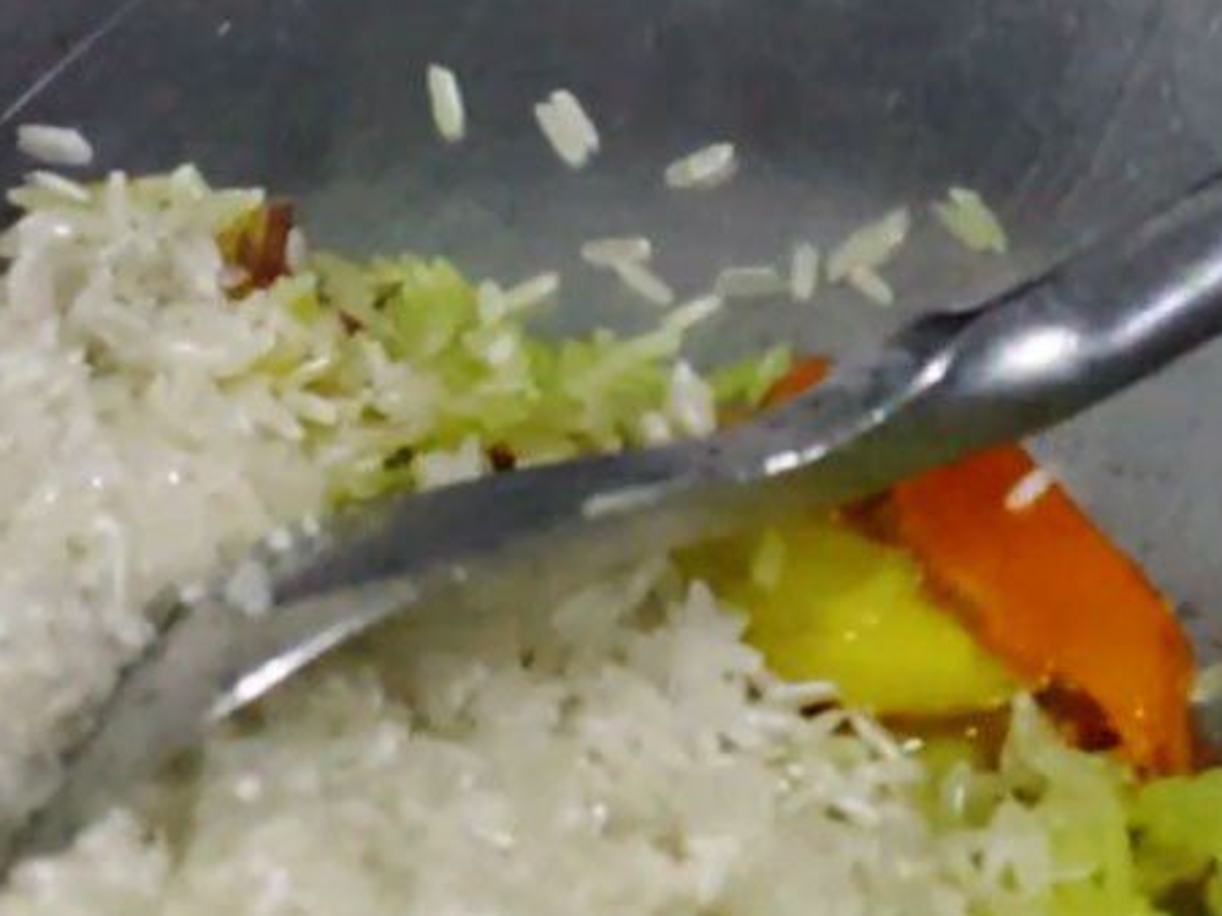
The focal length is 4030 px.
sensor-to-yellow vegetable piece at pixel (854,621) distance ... 34 cm
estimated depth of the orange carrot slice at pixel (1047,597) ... 34 cm
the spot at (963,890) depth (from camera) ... 32 cm
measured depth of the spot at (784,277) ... 37 cm
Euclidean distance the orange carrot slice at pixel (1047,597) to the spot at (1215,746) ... 2 cm
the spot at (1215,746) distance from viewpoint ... 34 cm
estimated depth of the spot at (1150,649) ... 34 cm
